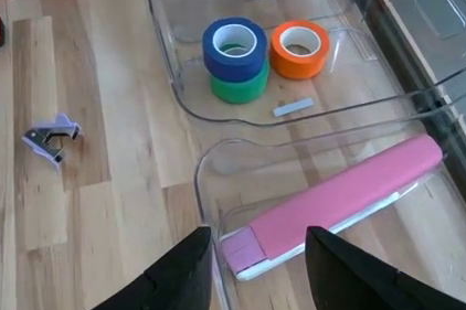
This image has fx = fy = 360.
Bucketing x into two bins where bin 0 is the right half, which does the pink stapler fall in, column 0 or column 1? Column 0.
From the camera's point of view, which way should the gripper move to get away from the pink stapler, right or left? Left.
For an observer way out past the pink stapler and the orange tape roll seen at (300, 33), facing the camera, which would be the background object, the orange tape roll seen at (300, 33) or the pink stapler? The pink stapler.
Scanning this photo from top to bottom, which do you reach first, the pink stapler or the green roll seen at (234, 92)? The green roll.
